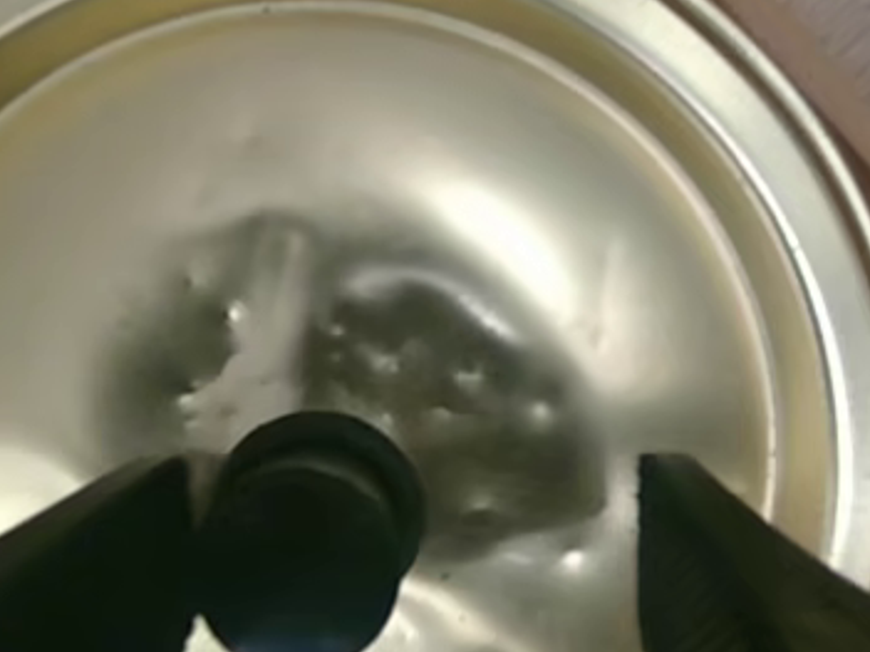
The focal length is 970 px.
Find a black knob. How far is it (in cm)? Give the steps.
Position in the image: (308, 539)
Opposite edges: (212, 503), (396, 582)
Size in the image = √((396 − 212)² + (582 − 503)²) = 200 px
Real size ≈ 2.3 cm
Distance from the camera = focal length × real size / size in the image = 970 × 2.3 / 200 = 11.2 cm
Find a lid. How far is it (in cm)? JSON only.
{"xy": [226, 142], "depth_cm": 13.7}
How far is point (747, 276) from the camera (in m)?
0.143
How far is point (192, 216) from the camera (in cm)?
13.8
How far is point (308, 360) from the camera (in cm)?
14.0
